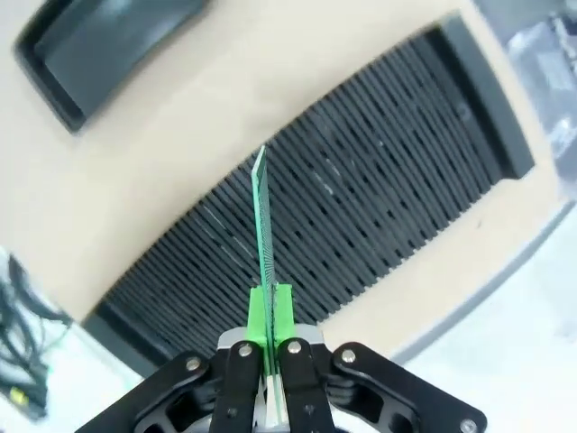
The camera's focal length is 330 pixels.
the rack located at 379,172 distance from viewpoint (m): 0.285
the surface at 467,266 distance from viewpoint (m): 0.350
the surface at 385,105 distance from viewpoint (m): 0.264
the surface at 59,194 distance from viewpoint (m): 0.286
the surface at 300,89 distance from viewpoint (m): 0.275
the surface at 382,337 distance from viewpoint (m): 0.372
